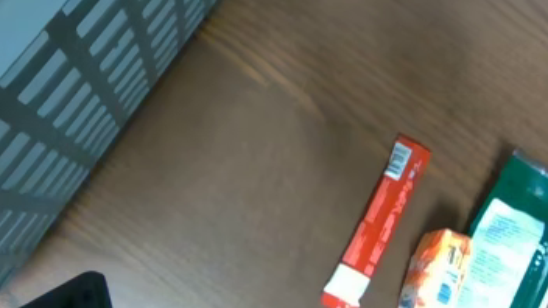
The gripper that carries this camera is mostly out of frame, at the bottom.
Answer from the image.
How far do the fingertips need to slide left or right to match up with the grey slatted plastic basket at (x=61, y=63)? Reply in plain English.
Something like 0.123m left.
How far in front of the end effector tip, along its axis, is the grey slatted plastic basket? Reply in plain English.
0.139m or so.
